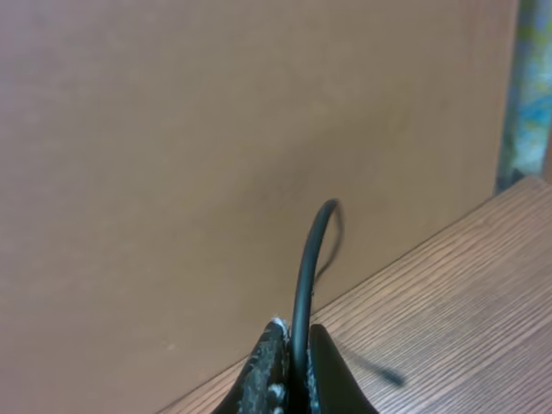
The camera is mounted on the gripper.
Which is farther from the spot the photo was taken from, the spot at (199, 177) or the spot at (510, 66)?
The spot at (510, 66)
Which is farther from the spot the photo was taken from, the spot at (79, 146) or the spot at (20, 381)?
The spot at (20, 381)
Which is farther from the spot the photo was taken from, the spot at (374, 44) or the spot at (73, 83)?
The spot at (374, 44)
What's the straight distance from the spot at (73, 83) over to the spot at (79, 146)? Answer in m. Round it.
0.04 metres
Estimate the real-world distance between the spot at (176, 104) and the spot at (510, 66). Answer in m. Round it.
0.35 metres
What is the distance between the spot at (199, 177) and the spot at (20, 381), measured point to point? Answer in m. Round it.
0.27 metres
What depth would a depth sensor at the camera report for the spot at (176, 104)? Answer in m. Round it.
0.27 metres
